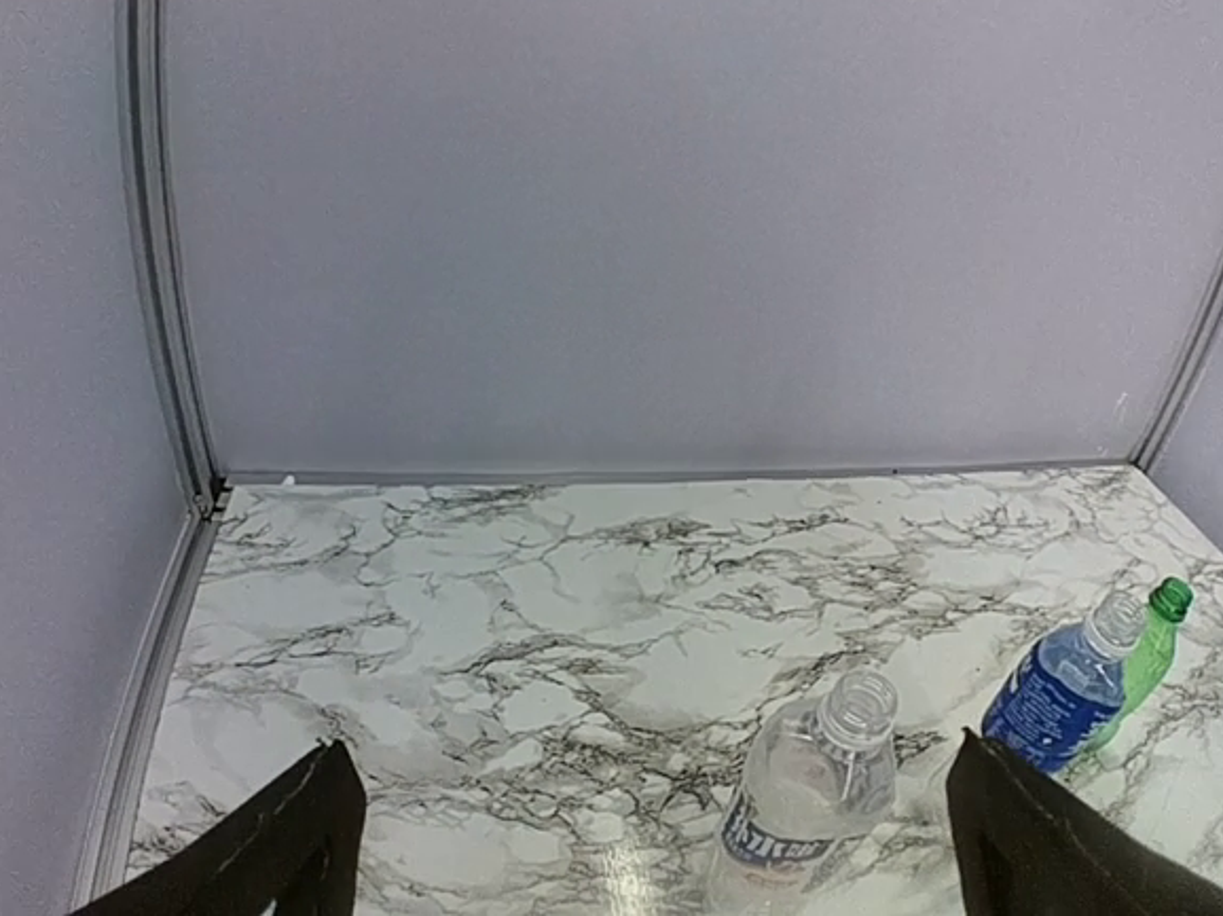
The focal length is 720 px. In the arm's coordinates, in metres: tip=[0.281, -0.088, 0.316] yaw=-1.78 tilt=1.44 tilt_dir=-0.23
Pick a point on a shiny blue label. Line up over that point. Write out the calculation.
Shiny blue label: at (1039, 716)
Where the gripper would land: below the image
Offset right in the image ≈ 0.226 m
Offset up in the image ≈ 0.131 m
Image right, in the arm's axes = (cos(yaw), sin(yaw)) = (cos(-1.78), sin(-1.78)) = (-0.208, -0.978)
Image up, in the arm's axes = (-sin(yaw), cos(yaw)) = (0.978, -0.208)
Move = offset right · image right + offset up · image up = 0.226 · (-0.208, -0.978) + 0.131 · (0.978, -0.208) = (0.081, -0.248) m
Target = tip + move = (0.281, -0.088) + (0.081, -0.248) = (0.362, -0.336) m
Length of the move = √(0.081² + (-0.248)²) = 0.261 m
Lined up already (within 0.02 m)? 0.261 ≥ 0.02, so no
